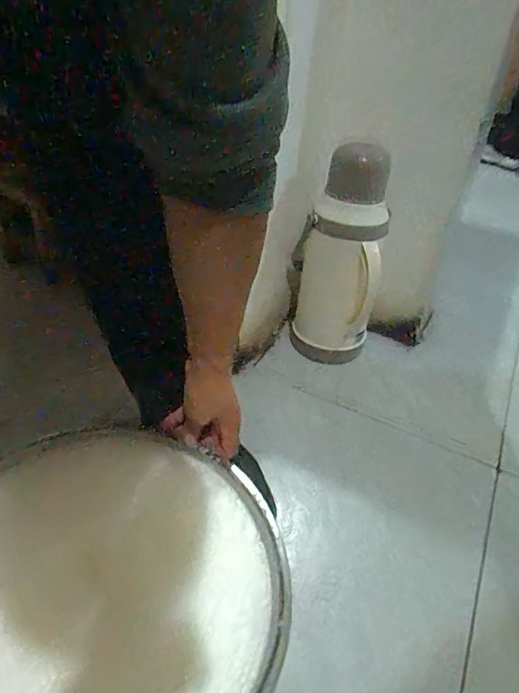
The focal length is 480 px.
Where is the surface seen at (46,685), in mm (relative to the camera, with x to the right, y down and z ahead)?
(-188, 299, 420)

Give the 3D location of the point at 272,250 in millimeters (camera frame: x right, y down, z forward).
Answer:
(26, -191, 952)

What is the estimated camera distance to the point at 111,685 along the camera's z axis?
42.3cm

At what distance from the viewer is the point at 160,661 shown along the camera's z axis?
434mm

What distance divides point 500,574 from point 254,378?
49.3 cm

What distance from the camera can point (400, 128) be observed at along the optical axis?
76.8cm

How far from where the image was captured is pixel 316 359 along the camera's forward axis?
0.96 meters

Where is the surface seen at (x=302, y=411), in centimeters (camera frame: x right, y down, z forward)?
(8.0, 12.0, 88.5)

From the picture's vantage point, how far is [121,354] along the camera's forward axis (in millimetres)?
678

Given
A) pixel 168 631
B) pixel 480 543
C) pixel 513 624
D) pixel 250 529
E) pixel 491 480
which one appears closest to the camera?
pixel 168 631

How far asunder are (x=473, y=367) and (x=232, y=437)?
2.177 feet

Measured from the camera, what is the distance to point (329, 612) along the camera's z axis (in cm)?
56.8

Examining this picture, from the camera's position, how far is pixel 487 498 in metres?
0.73

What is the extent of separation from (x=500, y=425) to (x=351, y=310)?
34.6cm

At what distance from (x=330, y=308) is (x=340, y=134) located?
0.31m

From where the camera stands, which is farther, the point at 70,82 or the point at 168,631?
the point at 70,82

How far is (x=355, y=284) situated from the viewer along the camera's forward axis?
0.87 metres

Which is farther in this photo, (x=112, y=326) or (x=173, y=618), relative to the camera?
(x=112, y=326)

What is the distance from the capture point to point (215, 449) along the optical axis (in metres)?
0.58

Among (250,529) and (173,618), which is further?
(250,529)

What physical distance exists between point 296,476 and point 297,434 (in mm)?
112

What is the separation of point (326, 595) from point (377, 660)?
8.4cm

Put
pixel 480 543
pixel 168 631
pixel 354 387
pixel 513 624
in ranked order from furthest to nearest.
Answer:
pixel 354 387 > pixel 480 543 > pixel 513 624 > pixel 168 631
